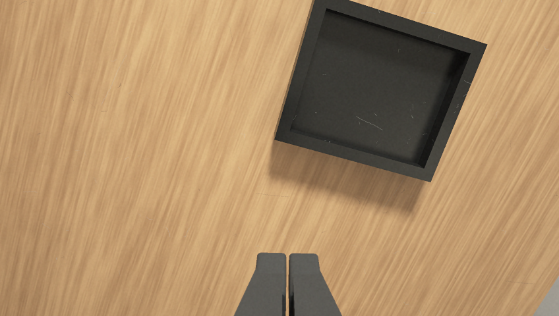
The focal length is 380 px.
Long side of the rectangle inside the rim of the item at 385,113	10.0 cm
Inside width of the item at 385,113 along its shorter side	8.2 cm
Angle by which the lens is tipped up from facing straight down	16 degrees
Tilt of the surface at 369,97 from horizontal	0 degrees
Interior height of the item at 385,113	1.2 cm
